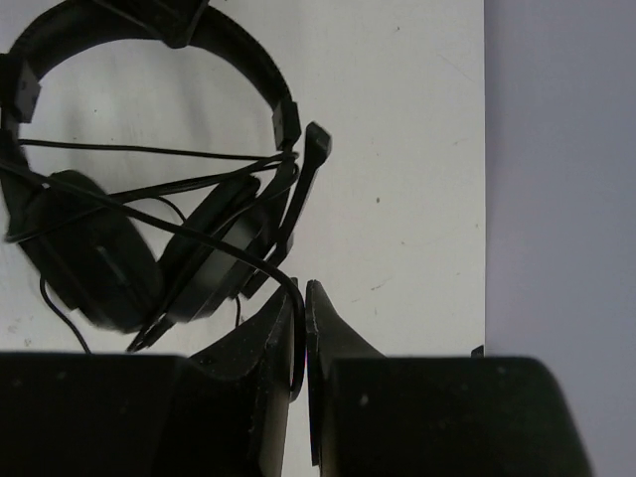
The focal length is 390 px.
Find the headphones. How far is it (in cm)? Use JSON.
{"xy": [74, 231], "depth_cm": 17.8}
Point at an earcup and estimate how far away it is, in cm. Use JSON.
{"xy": [95, 260], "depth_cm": 18.0}
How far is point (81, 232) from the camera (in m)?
0.18
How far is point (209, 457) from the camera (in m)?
0.03
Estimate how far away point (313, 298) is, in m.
0.12
